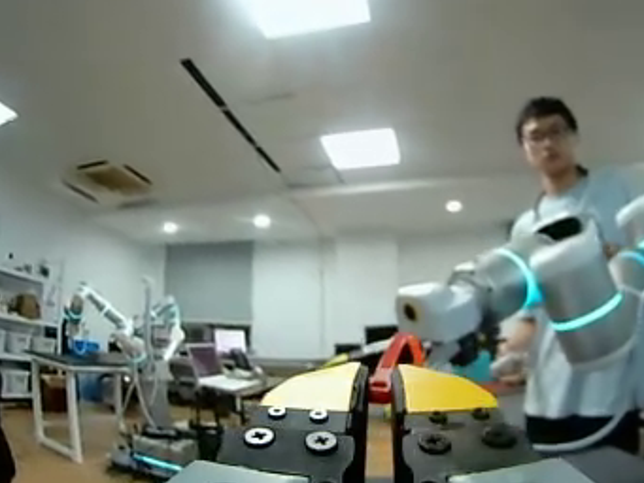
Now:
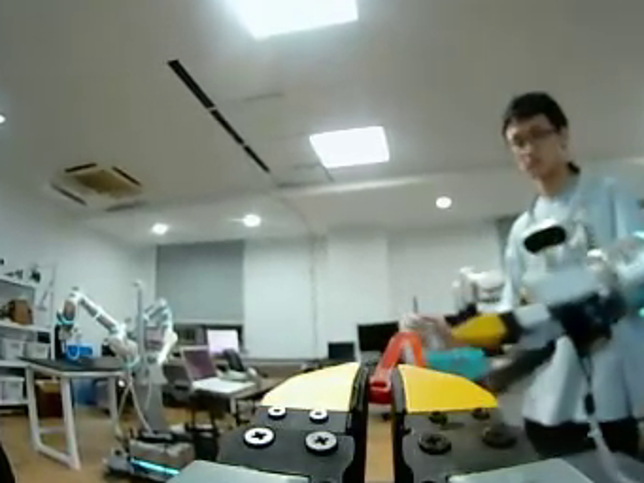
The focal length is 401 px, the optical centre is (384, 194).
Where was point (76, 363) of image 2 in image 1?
[82, 357]
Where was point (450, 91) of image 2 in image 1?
[461, 94]
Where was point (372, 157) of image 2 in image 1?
[383, 160]
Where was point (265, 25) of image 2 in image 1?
[277, 26]
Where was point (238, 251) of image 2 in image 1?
[248, 252]
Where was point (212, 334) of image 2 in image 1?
[219, 334]
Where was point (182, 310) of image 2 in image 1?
[190, 309]
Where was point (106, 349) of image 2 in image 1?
[113, 345]
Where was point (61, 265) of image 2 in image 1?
[69, 261]
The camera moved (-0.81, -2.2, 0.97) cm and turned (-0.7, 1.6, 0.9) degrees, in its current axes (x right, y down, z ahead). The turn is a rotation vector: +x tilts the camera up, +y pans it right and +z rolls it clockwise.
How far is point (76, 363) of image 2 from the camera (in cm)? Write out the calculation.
Match in image 1: (82, 357)
Lens distortion: too large to triangulate
Estimated depth ≈ 213.9 cm
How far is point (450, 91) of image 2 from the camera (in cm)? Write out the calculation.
Match in image 1: (461, 94)
Lens distortion: small
Without the rotation = (461, 94) rotated by (0.7, -1.6, -0.9) degrees = (448, 88)
Parallax in y = 88 - 91 = -3 px, too small to triangulate
Estimated depth ≈ 275.9 cm
